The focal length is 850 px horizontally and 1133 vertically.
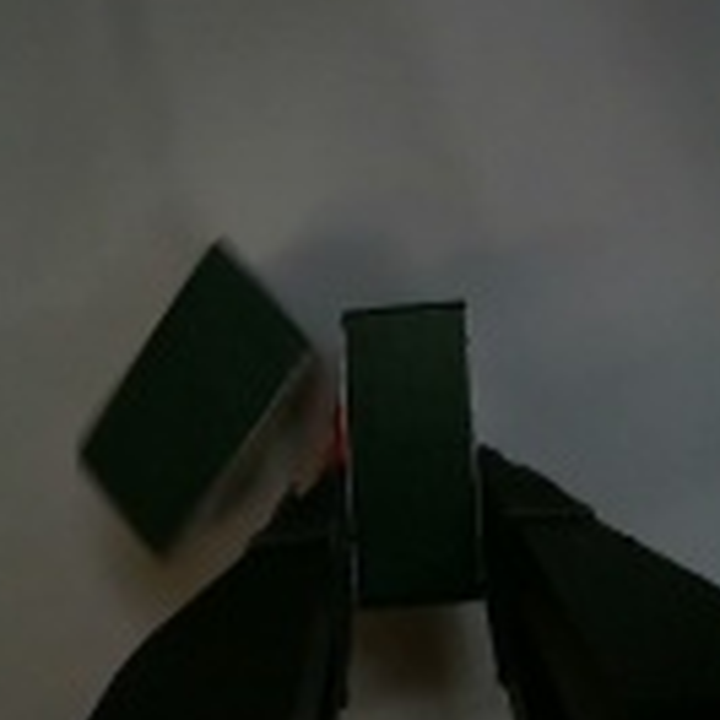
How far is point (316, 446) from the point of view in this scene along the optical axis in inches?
7.12

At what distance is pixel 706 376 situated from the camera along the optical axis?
187 mm

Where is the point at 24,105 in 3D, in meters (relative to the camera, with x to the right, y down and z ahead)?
(-0.072, -0.041, 0.183)

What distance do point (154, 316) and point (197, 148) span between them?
0.094 feet

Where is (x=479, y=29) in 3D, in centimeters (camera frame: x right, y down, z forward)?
(2.6, -5.4, 18.7)

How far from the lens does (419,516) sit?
0.403ft

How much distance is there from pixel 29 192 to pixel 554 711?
0.135 m

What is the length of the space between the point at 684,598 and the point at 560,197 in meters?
0.106

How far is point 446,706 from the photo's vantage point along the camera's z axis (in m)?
0.178

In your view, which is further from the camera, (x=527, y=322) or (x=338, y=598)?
(x=527, y=322)

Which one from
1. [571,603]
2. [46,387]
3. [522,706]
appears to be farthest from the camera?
[46,387]

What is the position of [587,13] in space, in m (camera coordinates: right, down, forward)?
(0.050, -0.057, 0.188)

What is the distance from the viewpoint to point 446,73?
18.6cm

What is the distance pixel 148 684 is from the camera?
8.2 centimetres

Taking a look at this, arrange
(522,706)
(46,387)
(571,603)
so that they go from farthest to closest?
(46,387), (522,706), (571,603)

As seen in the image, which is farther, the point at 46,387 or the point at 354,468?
the point at 46,387

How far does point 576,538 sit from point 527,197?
3.56 inches

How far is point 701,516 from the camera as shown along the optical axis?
186 millimetres

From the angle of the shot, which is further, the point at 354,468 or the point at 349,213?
the point at 349,213

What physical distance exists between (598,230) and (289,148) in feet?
0.226

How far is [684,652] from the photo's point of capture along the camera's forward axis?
81mm

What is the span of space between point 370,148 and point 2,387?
8.8 cm

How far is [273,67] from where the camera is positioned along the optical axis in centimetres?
18.5
